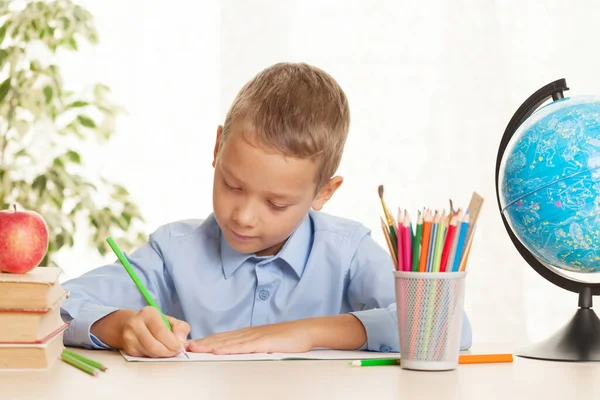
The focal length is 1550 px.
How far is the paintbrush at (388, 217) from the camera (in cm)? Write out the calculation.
Opposite edges: (379, 184), (397, 252)
Real span across the line of sight ≈ 7.6 cm
Span in pixels = sqrt((397 - 379)^2 + (252 - 184)^2) = 70 px
Depth = focal length * real span / span in pixels = 1550 * 7.6 / 70 = 168.3 cm
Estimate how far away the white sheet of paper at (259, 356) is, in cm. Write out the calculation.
Opposite edges: (124, 358), (399, 354)
Real span across the line of sight ≈ 31.1 cm
Span in pixels = sqrt((399 - 124)^2 + (358 - 354)^2) = 275 px
Depth = focal length * real span / span in pixels = 1550 * 31.1 / 275 = 175.3 cm
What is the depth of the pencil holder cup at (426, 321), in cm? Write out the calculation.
Opposite edges: (429, 272), (429, 370)
Real span across the line of sight ≈ 10.5 cm
Span in pixels = 370 - 272 = 98 px
Depth = focal length * real span / span in pixels = 1550 * 10.5 / 98 = 166.1 cm
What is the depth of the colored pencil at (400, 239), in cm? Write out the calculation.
Opposite edges: (400, 208), (400, 271)
Real span across the line of sight ≈ 6.7 cm
Span in pixels = 271 - 208 = 63 px
Depth = focal length * real span / span in pixels = 1550 * 6.7 / 63 = 164.8 cm
